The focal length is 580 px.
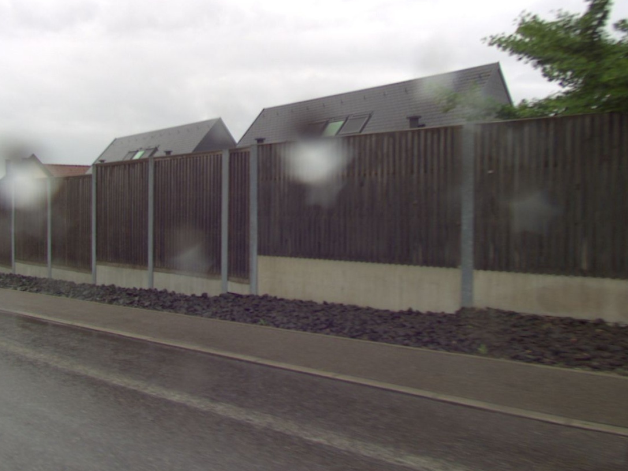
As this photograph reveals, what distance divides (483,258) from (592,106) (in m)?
2.57

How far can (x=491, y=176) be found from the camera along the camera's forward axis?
8.12m

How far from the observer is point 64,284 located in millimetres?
14172

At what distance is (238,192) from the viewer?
10769mm

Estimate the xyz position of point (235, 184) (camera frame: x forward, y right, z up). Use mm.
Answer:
(10787, -1509, 939)

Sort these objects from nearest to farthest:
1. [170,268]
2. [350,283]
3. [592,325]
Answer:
[592,325] < [350,283] < [170,268]

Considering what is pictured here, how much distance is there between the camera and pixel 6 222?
57.4 feet

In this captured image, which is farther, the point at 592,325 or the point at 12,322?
the point at 12,322

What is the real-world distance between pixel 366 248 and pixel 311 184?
1.43 meters

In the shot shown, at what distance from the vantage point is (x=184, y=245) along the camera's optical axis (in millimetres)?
11877

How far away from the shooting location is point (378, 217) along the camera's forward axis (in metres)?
9.06

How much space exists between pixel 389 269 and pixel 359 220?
0.89 metres

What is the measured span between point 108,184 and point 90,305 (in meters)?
3.88

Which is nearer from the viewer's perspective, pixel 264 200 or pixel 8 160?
pixel 264 200

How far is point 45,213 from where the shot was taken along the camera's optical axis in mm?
15688

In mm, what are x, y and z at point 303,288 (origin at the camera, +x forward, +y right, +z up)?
(9901, -203, -887)

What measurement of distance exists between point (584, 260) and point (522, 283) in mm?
798

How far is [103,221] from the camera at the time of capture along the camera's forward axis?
44.9ft

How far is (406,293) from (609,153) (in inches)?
125

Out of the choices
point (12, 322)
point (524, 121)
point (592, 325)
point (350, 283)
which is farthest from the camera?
point (12, 322)

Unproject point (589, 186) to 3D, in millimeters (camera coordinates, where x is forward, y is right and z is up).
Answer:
(7548, 3360, 591)

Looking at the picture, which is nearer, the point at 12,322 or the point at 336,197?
the point at 336,197

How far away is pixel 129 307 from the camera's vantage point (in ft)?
33.5
